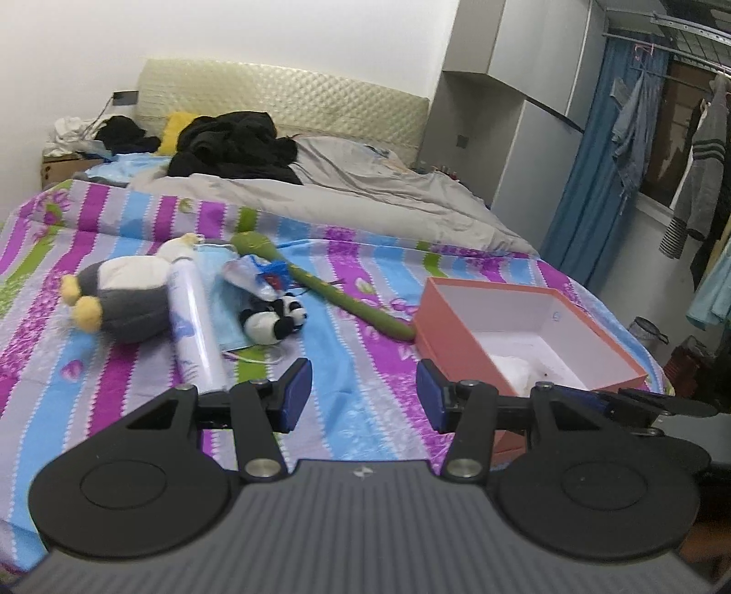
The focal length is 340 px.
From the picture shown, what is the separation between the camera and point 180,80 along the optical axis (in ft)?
5.075

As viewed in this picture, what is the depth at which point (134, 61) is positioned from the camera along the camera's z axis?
140.2cm

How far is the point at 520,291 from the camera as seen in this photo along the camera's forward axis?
2.216 feet

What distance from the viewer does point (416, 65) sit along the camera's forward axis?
2013 mm

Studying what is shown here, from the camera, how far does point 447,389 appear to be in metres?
0.103

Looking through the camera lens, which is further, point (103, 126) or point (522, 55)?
point (522, 55)

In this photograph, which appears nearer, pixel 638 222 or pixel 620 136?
pixel 620 136

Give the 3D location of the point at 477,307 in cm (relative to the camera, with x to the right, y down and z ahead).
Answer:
(23.0, 4.0, 66.6)

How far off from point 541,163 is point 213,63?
2305mm

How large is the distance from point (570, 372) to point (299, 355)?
1.828ft

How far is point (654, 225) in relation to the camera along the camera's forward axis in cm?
175.0

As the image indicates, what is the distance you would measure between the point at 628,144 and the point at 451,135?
1362 mm

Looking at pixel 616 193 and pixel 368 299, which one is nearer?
pixel 368 299

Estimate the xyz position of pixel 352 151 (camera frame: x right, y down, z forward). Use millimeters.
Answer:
(-49, -555, 1328)

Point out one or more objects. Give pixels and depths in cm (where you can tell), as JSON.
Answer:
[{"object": "striped bed sheet", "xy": [356, 365], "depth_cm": 53.7}, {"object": "green plush stalk", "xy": [338, 297], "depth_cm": 66.9}, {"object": "grey duvet", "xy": [365, 192]}, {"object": "grey-and-white plush", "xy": [123, 297], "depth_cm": 39.3}, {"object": "pale roll", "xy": [194, 320], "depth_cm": 42.4}, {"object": "blue face mask", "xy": [228, 315], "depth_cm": 52.5}]

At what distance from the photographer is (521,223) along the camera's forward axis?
238.6 cm

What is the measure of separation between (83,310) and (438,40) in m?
2.574

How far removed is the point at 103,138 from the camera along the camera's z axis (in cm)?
132.7
